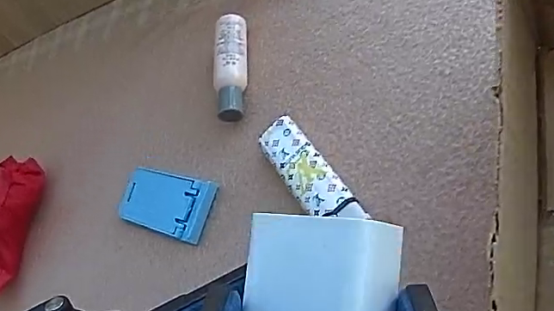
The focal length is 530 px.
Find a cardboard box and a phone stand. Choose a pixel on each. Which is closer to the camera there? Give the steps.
Cardboard box: at (520, 168), depth ≈ 17.5 cm
Phone stand: at (166, 208), depth ≈ 31.3 cm
Depths: 17.5 < 31.3
Closer: cardboard box
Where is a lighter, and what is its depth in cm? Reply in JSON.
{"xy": [304, 173], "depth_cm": 26.3}
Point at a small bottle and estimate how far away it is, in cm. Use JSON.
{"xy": [229, 65], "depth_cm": 31.4}
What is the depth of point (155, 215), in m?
0.315
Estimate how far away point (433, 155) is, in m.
0.243
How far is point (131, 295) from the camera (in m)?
0.307
